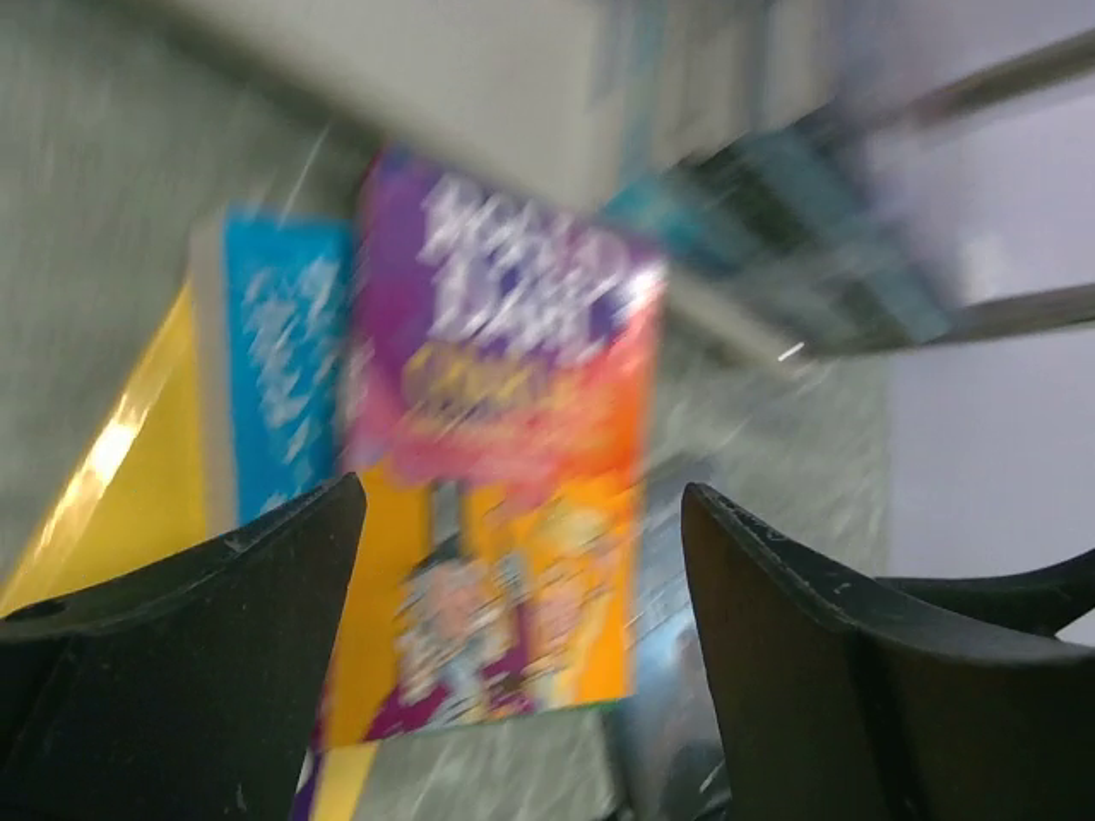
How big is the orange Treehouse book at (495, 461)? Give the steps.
Actual size: about 19.4 cm
Edges: (477, 721), (515, 197)
Apparent size = sqrt((515 - 477)^2 + (721 - 197)^2) = 525 px
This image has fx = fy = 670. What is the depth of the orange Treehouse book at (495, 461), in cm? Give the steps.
Depth = focal length * actual size / apparent size = 670 * 19.4 / 525 = 24.8 cm
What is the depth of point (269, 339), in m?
0.227
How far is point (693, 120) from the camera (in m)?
0.281
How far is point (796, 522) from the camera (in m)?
0.598
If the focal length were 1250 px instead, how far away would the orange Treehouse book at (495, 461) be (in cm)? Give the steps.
Depth = focal length * actual size / apparent size = 1250 * 19.4 / 525 = 46.2 cm
